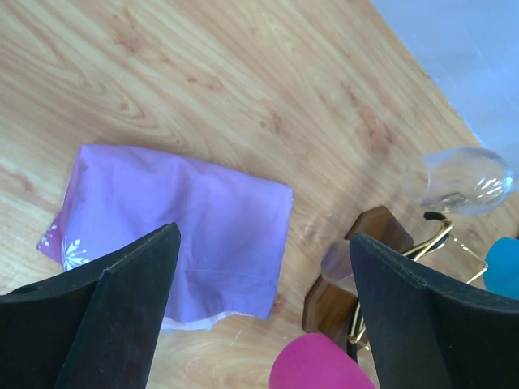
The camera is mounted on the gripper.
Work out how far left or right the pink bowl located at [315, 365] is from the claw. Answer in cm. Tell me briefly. Close to 4.5 cm right.
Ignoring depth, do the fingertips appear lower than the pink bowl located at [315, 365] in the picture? No.
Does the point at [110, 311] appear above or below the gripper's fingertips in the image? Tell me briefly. The point at [110, 311] appears below the gripper's fingertips in the image.
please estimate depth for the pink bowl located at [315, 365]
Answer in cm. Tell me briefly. 26.9 cm or so.
